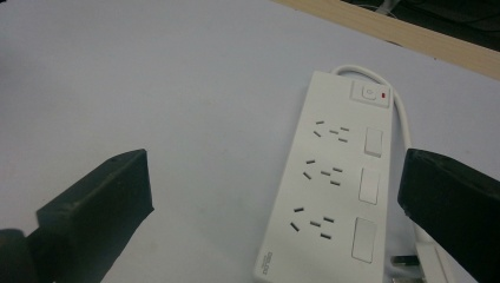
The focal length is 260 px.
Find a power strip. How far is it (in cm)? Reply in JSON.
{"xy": [336, 177], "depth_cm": 21.4}
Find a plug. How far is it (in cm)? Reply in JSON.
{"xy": [407, 262], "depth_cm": 18.9}
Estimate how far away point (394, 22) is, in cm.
39.8
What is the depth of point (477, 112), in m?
0.275
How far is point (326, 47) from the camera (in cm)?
33.9
